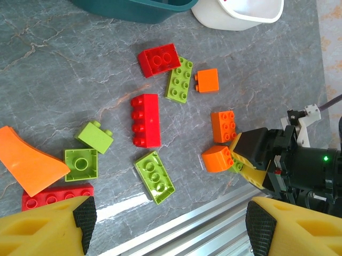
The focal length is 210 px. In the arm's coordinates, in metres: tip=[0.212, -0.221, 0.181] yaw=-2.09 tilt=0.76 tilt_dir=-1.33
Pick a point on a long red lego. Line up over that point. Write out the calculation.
Long red lego: at (145, 120)
Going straight down, the gripper lands at: (91, 167)
Gap right in the picture: about 0.058 m
Gap up in the picture: about 0.052 m
Picture right, in the arm's axes = (cos(yaw), sin(yaw)) = (cos(-2.09), sin(-2.09)) = (-0.496, -0.868)
Picture up, in the arm's axes = (-sin(yaw), cos(yaw)) = (0.868, -0.496)
Move = gap right * picture right + gap up * picture up = 0.058 * (-0.496, -0.868) + 0.052 * (0.868, -0.496) = (0.016, -0.076) m
Goal = tip + move = (0.212, -0.221) + (0.016, -0.076) = (0.228, -0.297) m
Distance to move = sqrt(0.016^2 + (-0.076)^2) = 0.078 m
Lined up before the move (within 0.02 m)? 0.078 >= 0.02, so no
